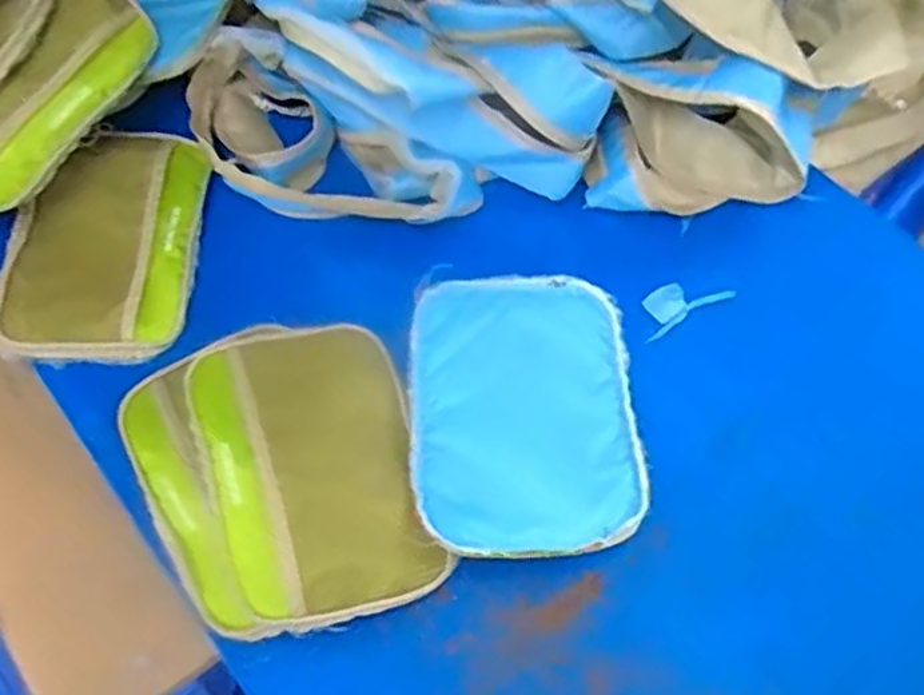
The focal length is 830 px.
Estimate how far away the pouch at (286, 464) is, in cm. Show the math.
Opposite edges: (242, 330), (338, 624)
Actual span ≈ 19.2 cm
Span in the image = √((338 − 242)² + (624 − 330)²) = 309 px
Depth = focal length × actual span ÷ span in the image = 830 × 19.2 ÷ 309 = 51.6 cm
